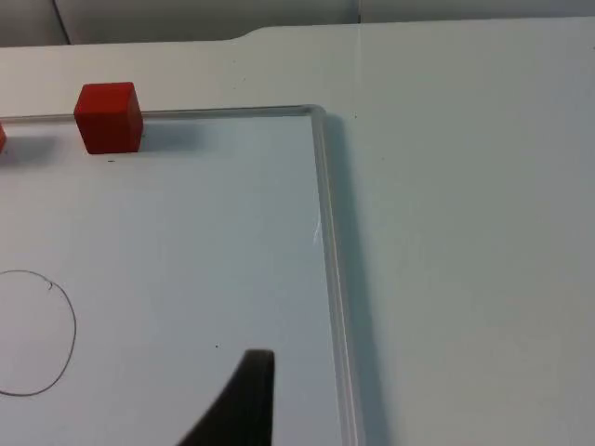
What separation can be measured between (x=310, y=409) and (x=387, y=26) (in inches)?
21.13

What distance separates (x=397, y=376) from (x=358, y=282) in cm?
8.8

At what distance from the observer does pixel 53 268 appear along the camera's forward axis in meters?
0.476

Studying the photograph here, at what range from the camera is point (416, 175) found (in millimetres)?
552

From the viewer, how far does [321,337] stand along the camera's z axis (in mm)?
433

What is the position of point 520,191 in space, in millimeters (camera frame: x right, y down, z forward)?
(209, -44, 534)

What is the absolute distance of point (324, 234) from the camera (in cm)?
50.0

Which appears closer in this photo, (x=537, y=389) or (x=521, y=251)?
(x=537, y=389)

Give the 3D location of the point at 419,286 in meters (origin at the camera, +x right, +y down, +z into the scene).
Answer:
(0.100, 0.039, 0.464)

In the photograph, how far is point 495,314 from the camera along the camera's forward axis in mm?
445

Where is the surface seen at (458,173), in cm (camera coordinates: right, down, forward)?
(15.7, -6.4, 55.3)

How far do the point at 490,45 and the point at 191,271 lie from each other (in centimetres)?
48.3

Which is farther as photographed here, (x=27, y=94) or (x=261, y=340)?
(x=27, y=94)

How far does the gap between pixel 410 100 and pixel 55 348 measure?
439 mm

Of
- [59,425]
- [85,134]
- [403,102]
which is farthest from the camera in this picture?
[403,102]

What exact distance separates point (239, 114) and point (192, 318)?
260 millimetres

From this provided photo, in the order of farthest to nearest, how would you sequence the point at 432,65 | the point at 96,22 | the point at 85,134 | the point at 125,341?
the point at 96,22
the point at 432,65
the point at 85,134
the point at 125,341

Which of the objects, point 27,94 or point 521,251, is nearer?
point 521,251

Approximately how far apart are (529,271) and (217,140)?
32.3cm

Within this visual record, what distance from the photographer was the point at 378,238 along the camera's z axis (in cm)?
49.9

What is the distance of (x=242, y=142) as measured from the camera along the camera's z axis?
0.582m

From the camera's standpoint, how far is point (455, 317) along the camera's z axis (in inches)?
17.51

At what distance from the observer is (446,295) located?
458mm
